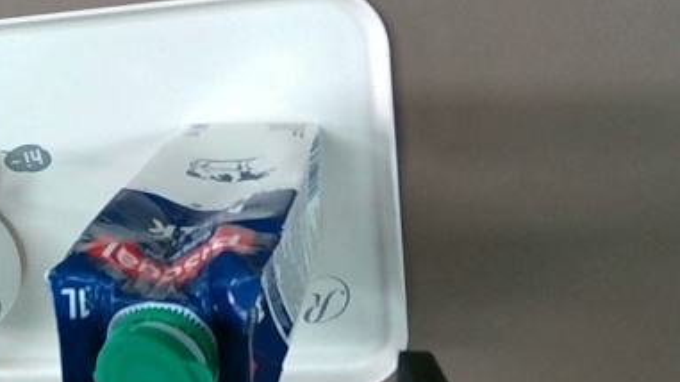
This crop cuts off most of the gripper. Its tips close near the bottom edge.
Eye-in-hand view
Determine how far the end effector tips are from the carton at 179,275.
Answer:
0.035 m
